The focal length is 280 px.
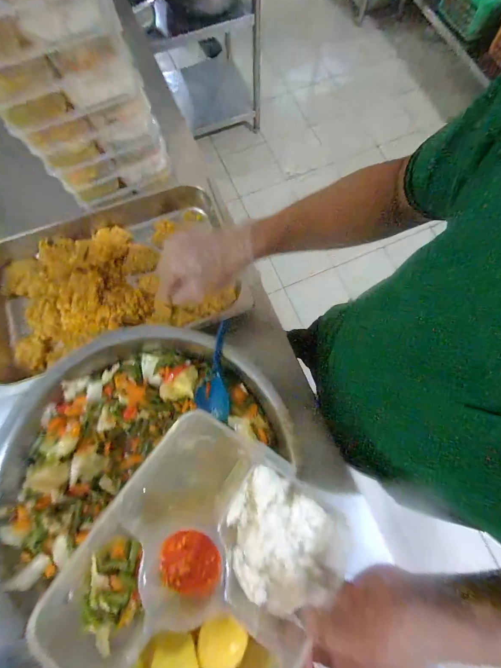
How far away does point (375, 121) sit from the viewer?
1.61 metres

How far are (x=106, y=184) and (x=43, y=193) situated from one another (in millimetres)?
176

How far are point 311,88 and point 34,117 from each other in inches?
71.37

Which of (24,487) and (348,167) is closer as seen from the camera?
(24,487)

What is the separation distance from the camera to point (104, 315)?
569mm

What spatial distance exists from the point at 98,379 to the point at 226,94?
1919mm

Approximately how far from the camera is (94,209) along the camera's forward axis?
0.62 metres

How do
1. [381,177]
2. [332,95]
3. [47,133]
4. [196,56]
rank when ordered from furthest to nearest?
1. [332,95]
2. [196,56]
3. [47,133]
4. [381,177]

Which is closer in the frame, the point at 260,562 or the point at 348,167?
the point at 260,562

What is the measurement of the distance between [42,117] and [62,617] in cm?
64.9

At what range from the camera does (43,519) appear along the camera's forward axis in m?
0.43

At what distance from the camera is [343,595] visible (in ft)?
0.93

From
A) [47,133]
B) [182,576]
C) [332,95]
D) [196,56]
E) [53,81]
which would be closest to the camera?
[182,576]

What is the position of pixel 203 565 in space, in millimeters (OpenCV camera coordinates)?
(-46, 232, 295)

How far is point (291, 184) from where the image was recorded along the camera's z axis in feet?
5.39

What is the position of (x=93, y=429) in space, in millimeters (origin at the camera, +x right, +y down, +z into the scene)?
(-260, 157, 485)

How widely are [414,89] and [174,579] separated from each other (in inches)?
84.69

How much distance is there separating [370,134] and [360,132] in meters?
0.06

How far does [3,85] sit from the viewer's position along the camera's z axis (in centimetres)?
39.7

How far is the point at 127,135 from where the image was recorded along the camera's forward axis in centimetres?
52.7

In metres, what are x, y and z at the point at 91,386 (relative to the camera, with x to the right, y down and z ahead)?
(-0.261, 0.084, 0.477)

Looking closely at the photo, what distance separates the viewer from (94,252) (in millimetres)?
600

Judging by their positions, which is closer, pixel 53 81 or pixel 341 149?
pixel 53 81
